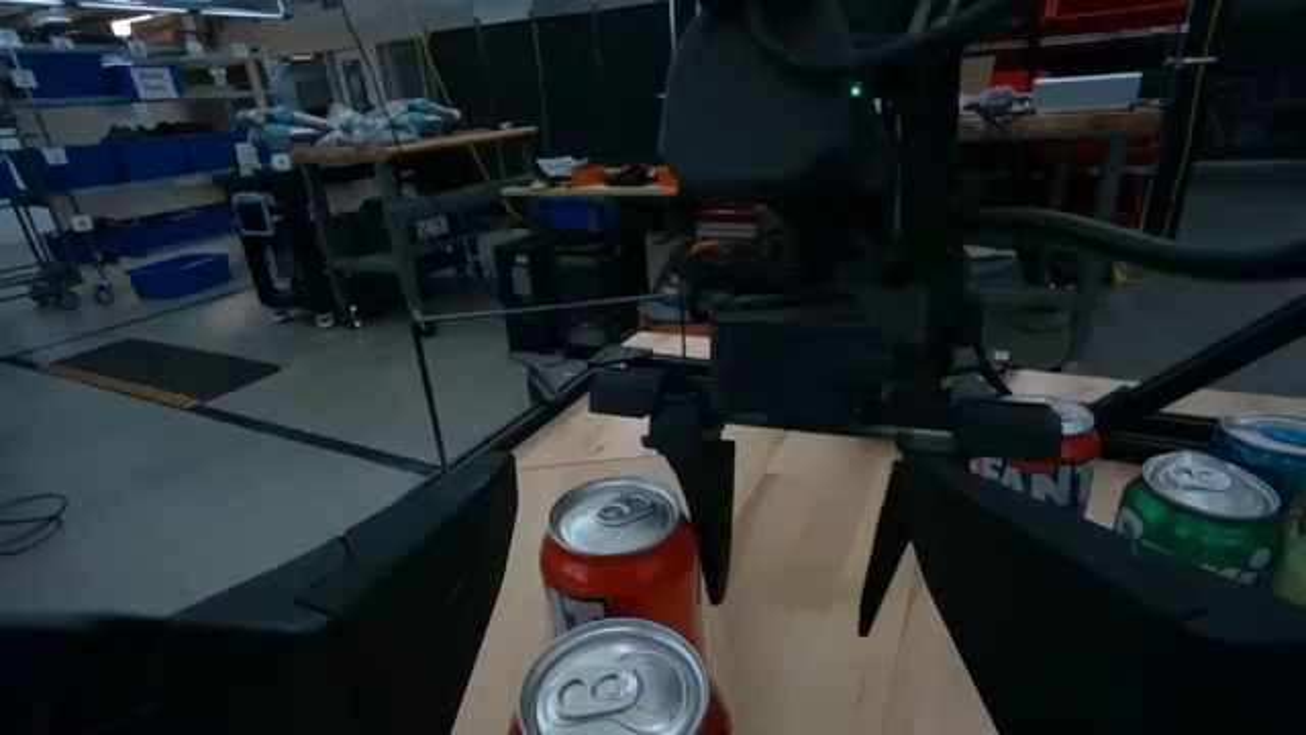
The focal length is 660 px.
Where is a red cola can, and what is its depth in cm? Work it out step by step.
Location: (619, 682)
Opposite edges: (527, 676), (707, 676)
Span in the image = 707 - 527 = 180 px
Real span ~ 5.3 cm
Depth = focal length * real span / span in the image = 660 * 5.3 / 180 = 19.4 cm
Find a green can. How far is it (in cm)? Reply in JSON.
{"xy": [1198, 509], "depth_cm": 31.0}
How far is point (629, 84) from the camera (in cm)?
469.4
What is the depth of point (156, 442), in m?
2.68
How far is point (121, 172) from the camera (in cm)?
470.7
